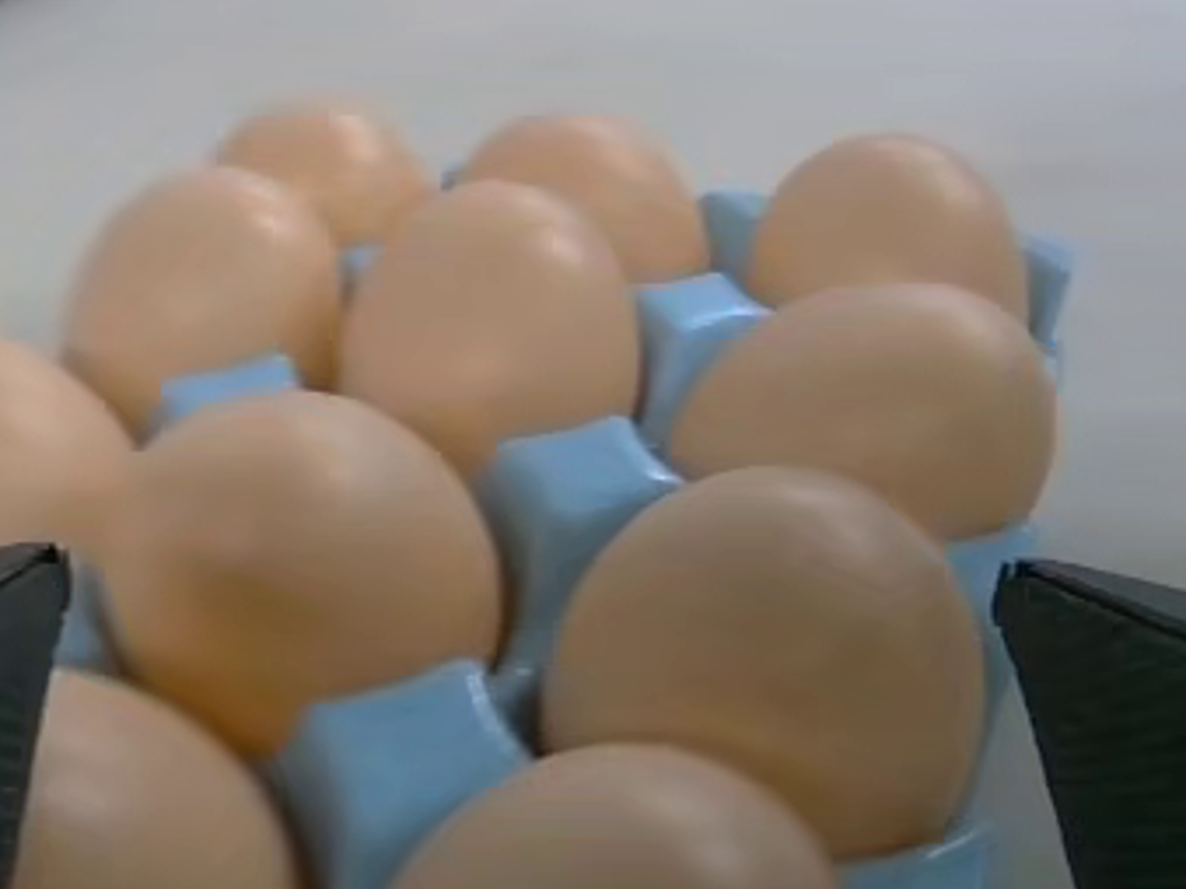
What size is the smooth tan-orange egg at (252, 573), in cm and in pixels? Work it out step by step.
Actual size ≈ 4.0 cm
Opposite edges: (117, 631), (462, 485)
Apparent size = sqrt((462 - 117)^2 + (631 - 485)^2) = 375 px
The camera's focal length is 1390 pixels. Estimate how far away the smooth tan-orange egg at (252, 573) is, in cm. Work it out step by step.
Distance = focal length * actual size / apparent size = 1390 * 4.0 / 375 = 14.8 cm
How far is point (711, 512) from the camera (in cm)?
13.8
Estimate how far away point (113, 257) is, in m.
0.20
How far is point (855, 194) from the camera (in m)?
0.21
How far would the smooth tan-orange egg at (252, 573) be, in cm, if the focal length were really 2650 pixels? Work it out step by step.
Distance = focal length * actual size / apparent size = 2650 * 4.0 / 375 = 28.3 cm
